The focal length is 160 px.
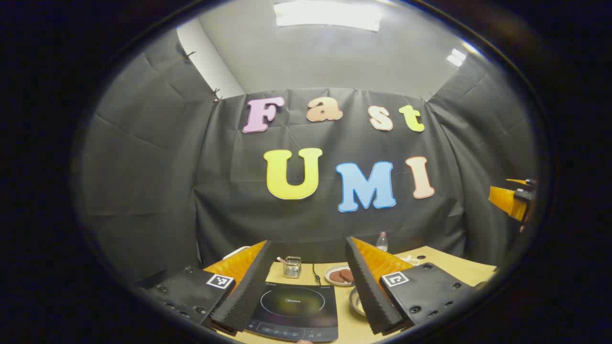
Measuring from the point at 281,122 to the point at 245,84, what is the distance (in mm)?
2152

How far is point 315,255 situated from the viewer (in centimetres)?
78.4

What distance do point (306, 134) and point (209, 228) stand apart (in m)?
0.978

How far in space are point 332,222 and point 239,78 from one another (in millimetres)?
2964

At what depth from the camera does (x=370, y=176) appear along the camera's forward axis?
871 millimetres

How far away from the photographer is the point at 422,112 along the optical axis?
1.048m

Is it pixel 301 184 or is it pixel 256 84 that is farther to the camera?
pixel 256 84

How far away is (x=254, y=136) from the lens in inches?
39.55

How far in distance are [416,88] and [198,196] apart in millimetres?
3191

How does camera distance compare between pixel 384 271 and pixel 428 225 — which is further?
pixel 428 225

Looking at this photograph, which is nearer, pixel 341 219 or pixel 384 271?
pixel 384 271

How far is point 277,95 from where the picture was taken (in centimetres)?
116.5

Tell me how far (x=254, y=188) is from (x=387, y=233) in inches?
34.00

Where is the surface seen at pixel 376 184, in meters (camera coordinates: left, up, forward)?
(-0.429, -0.069, 0.856)

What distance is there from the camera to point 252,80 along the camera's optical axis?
2172 mm

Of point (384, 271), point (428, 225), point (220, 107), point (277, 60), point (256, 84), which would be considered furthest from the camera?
point (256, 84)

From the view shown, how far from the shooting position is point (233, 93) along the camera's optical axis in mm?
2025

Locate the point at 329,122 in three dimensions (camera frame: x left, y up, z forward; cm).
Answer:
(-16.8, 42.3, 102.7)

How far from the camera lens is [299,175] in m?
0.899

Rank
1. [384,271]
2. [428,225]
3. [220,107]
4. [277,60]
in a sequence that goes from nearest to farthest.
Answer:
[384,271], [428,225], [220,107], [277,60]

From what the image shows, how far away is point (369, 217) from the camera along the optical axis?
806mm

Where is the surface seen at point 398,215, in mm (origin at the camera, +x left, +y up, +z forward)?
(-567, -287, 786)

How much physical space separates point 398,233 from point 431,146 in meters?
0.823
